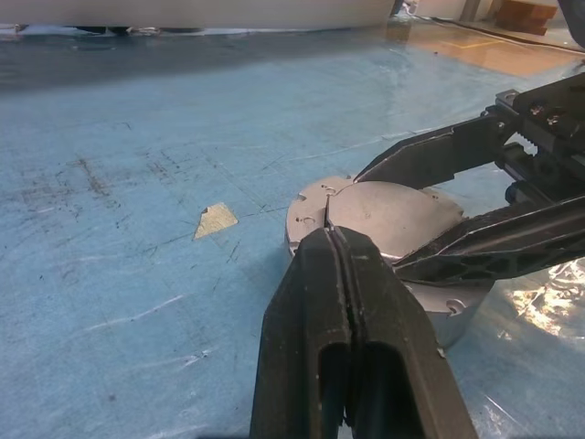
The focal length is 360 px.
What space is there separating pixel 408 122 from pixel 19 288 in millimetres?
348

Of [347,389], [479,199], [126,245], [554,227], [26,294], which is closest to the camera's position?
[347,389]

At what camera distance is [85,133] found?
0.300 metres

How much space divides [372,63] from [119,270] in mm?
517

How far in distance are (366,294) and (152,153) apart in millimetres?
254

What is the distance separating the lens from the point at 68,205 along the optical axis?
219 millimetres

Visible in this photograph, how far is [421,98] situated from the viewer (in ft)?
1.449

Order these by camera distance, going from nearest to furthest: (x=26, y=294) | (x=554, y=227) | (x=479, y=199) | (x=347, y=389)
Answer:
1. (x=347, y=389)
2. (x=554, y=227)
3. (x=26, y=294)
4. (x=479, y=199)

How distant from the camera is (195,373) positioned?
0.139 meters

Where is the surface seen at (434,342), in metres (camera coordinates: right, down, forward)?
(0.025, 0.021, 0.062)

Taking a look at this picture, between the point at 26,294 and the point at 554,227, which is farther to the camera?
the point at 26,294

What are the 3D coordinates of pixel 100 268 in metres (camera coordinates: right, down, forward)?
(-0.096, 0.024, 0.178)

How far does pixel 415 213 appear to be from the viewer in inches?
6.18

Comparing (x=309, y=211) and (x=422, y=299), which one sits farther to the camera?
(x=309, y=211)

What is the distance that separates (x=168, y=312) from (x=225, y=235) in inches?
2.29

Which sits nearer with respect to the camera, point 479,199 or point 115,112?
point 479,199

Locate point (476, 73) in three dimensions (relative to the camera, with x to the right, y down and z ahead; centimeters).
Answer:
(29.0, -23.1, 56.4)

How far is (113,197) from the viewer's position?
22.8 cm

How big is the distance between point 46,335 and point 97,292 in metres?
0.027

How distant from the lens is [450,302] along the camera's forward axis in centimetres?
13.0

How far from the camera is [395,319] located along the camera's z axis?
6.2 centimetres

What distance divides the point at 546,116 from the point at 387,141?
19.5 cm

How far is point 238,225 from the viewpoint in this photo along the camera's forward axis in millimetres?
213
